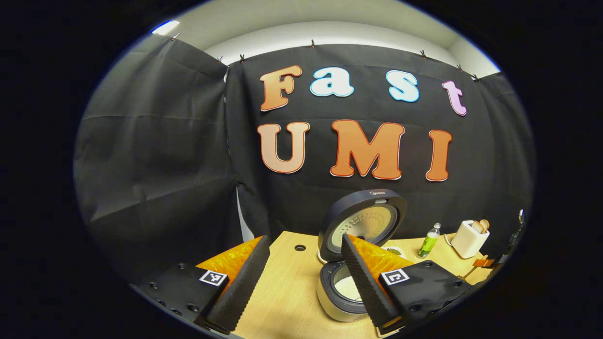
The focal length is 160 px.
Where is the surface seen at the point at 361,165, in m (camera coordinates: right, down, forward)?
(0.294, -0.022, 0.715)

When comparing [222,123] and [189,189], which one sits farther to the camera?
[222,123]

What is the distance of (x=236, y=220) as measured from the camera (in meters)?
1.003

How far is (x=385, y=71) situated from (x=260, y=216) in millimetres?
1366

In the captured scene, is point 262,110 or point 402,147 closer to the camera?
point 402,147

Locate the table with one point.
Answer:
(282, 291)

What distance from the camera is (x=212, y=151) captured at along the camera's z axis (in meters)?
0.809

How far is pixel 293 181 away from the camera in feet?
2.860

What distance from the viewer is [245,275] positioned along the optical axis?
75mm

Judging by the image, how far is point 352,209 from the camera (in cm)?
28.2

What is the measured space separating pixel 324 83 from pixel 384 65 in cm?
39.1

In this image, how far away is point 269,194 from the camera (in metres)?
0.994

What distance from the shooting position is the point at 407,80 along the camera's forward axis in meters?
0.566

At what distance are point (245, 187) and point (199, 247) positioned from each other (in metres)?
0.559

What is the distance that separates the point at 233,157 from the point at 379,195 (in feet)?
3.034

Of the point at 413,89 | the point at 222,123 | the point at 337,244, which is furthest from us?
the point at 222,123

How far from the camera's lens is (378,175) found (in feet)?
2.290

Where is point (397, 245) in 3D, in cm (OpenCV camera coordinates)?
(51.1, 45.5, 61.2)
